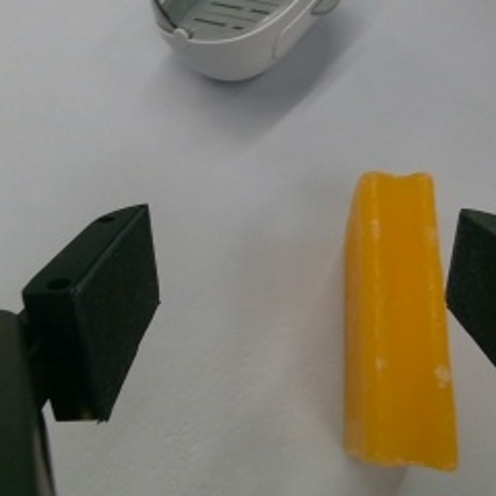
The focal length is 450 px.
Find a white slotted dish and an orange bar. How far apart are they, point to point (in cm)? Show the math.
White slotted dish: at (238, 40), depth ≈ 23.4 cm
Orange bar: at (397, 319), depth ≈ 15.7 cm
Difference across the image ≈ 14.7 cm
Depth difference = 23.4 - 15.7 = 7.7 cm
Total distance = √(difference across the image² + depth difference²) = √(14.7² + 7.7²) = 16.6 cm
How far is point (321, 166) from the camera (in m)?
0.256
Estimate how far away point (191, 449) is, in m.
0.200
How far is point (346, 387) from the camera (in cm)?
20.2
